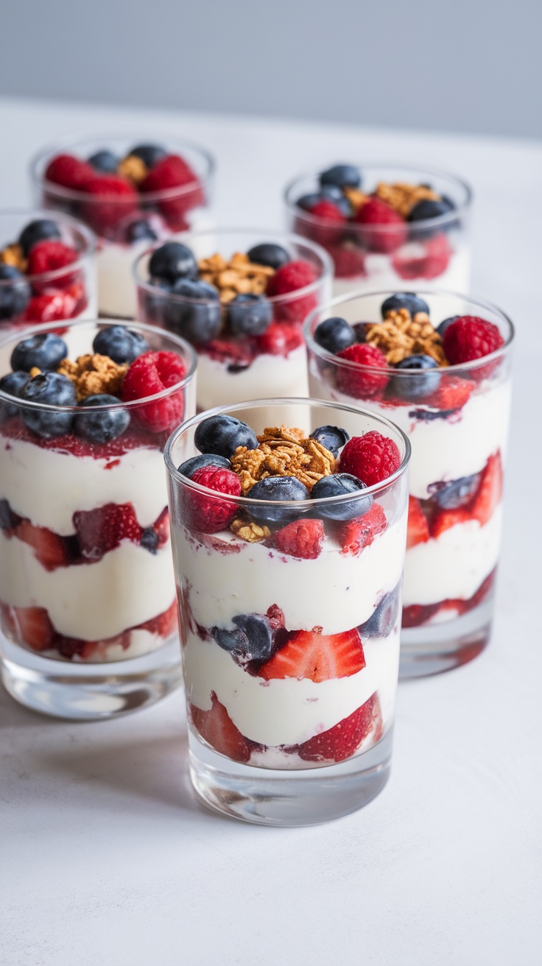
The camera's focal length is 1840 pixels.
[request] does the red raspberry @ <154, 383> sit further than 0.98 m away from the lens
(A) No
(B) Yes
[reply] (A)
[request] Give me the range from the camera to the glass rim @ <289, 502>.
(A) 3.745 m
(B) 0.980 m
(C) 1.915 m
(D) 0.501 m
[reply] (D)
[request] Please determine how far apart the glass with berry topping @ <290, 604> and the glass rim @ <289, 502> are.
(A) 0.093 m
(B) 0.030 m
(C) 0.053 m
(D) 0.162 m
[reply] (B)
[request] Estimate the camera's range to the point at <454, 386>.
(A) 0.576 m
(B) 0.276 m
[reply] (A)
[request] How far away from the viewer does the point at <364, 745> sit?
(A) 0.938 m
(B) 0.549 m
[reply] (B)
